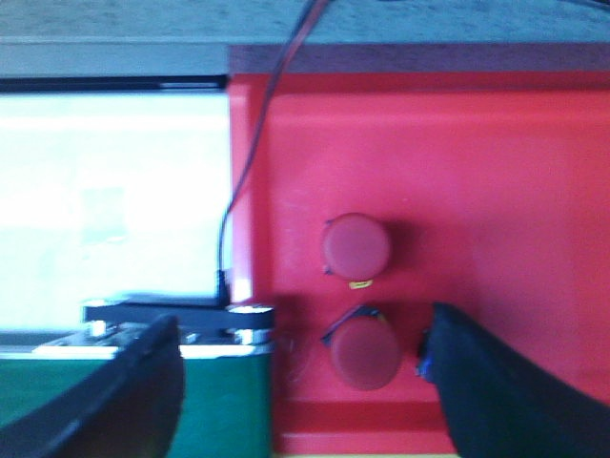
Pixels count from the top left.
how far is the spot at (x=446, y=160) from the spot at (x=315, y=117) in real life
The segment joining the spot at (x=315, y=117) and the spot at (x=446, y=160) has a length of 9.6 cm.

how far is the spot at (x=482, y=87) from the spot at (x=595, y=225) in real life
The segment joining the spot at (x=595, y=225) and the spot at (x=482, y=87) has a length of 12.1 cm.

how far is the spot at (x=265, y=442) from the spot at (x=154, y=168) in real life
The segment joining the spot at (x=154, y=168) and the spot at (x=265, y=442) has a length of 19.5 cm.

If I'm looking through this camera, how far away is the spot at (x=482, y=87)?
The spot at (x=482, y=87) sits 32.3 cm from the camera.

